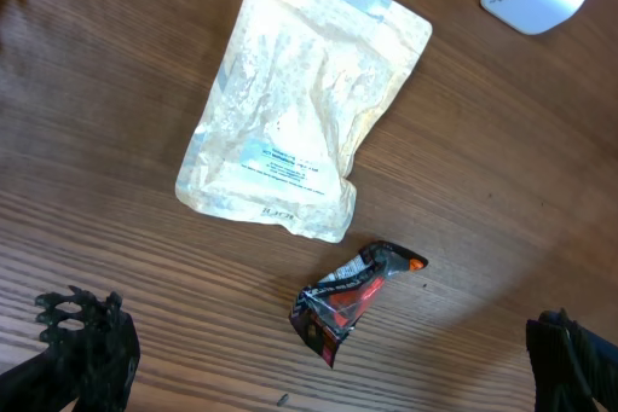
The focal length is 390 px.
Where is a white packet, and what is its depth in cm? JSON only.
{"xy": [327, 42], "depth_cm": 32.4}
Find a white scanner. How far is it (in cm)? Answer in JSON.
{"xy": [533, 1], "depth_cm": 38.8}
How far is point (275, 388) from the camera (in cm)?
35.0
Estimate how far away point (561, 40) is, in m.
0.463
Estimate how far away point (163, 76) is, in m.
0.304
